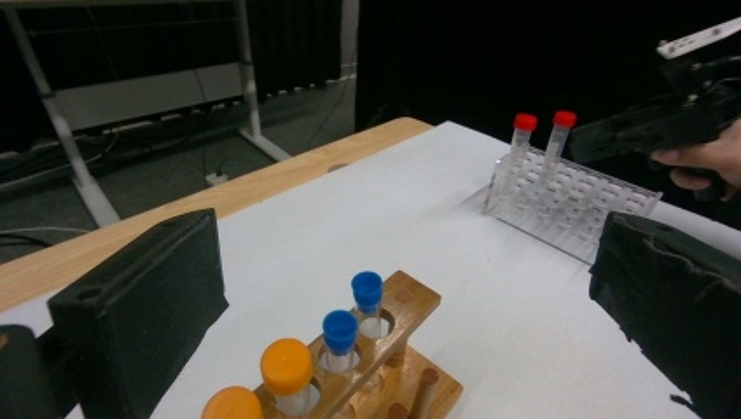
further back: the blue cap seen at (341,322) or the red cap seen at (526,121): red cap
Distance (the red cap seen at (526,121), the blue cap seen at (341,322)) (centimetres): 31
